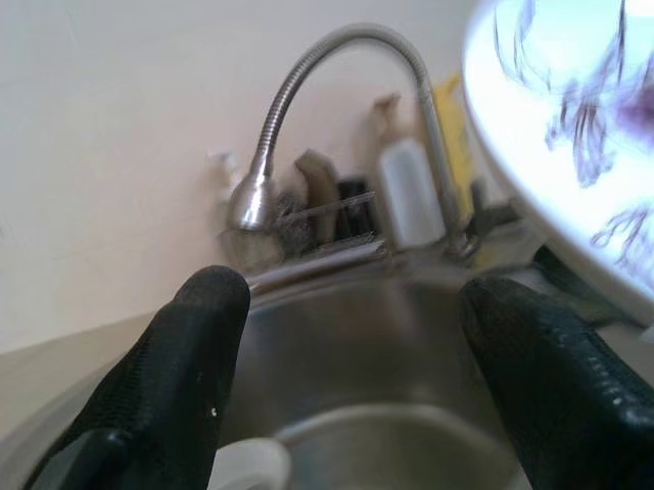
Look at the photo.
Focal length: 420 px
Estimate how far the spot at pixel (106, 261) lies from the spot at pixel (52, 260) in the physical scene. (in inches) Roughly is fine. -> Close to 3 inches.
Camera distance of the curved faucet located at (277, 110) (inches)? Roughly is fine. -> 14 inches from the camera.
